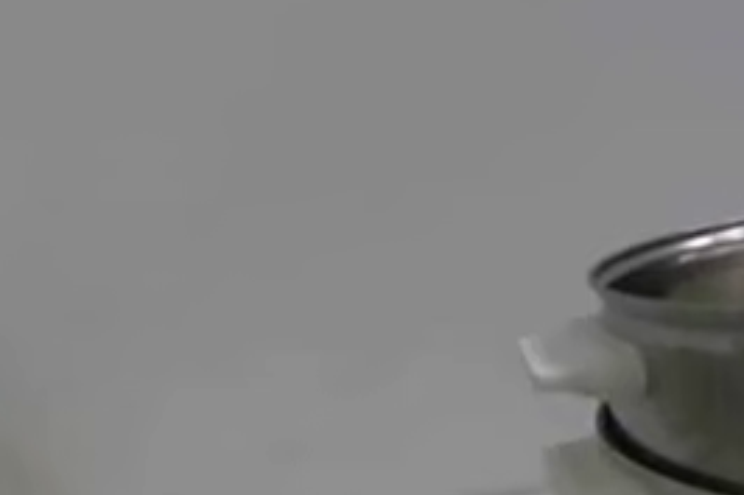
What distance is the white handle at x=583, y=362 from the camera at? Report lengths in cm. Estimated at 38.9 cm.
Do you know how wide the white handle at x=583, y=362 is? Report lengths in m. Probably around 0.051 m.
